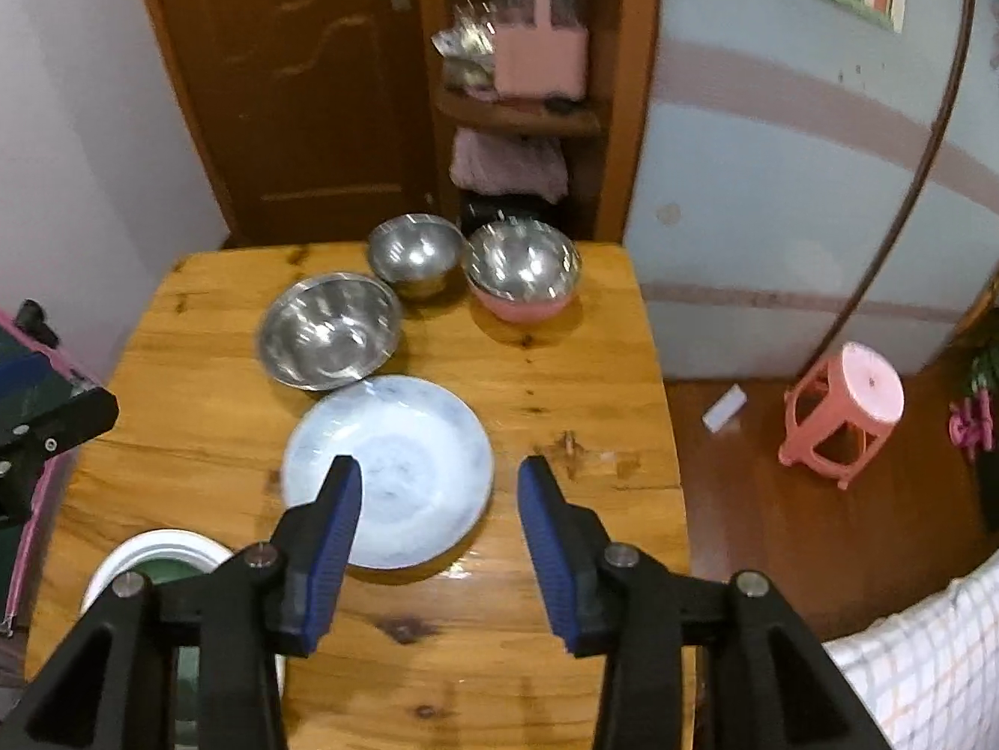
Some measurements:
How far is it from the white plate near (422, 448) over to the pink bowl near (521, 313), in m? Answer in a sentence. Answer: The white plate near (422, 448) and the pink bowl near (521, 313) are 0.163 m apart.
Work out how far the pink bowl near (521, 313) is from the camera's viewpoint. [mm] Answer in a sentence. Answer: The depth of the pink bowl near (521, 313) is 448 mm.
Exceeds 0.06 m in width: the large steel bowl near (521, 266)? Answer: Yep
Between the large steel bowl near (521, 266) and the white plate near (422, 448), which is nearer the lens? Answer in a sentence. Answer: The white plate near (422, 448) and the large steel bowl near (521, 266) differ in depth, and the closer of them is the white plate.
